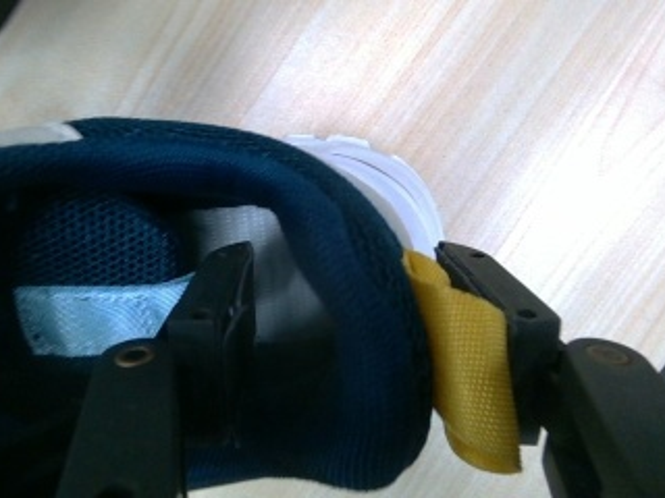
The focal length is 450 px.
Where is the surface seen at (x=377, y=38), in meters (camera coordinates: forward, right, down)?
(0.159, 0.015, -0.074)

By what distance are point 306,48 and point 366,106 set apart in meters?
0.029

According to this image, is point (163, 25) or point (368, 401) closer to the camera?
point (368, 401)

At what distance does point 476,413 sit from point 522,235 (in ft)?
0.382

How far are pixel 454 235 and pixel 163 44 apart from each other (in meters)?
0.122

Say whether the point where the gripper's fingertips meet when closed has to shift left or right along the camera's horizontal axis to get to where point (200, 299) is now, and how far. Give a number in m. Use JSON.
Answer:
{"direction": "left", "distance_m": 0.025}

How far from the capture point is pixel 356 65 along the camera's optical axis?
15.9 centimetres

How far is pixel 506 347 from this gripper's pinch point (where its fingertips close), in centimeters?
4.8

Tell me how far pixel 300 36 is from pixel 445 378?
0.418 feet

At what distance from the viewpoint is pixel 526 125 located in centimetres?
16.9

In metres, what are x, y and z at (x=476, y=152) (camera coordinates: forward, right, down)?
(0.167, 0.052, -0.035)

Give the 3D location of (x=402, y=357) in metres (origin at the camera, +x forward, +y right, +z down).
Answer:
(0.076, 0.011, 0.018)

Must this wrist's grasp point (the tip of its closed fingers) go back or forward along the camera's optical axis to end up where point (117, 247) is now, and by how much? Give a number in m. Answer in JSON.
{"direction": "back", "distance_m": 0.030}

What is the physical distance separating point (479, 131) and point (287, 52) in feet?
0.243

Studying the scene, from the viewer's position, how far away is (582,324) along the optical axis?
181mm

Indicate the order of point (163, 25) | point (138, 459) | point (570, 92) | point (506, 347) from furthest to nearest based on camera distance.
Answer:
point (570, 92)
point (163, 25)
point (506, 347)
point (138, 459)

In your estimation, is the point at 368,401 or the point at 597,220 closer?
the point at 368,401

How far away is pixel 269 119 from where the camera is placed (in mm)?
156

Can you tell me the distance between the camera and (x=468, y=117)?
0.166 metres

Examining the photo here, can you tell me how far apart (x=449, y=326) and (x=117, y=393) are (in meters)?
0.052

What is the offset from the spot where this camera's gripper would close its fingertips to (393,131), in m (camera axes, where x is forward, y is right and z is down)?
(0.050, 0.019, -0.049)

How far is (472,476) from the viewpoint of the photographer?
18.3 cm

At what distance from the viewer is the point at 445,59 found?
0.533 ft

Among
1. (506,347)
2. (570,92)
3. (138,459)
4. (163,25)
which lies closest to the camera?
(138,459)

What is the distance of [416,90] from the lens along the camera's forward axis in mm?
163

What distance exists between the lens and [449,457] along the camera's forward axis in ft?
0.592

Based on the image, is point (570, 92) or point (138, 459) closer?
point (138, 459)
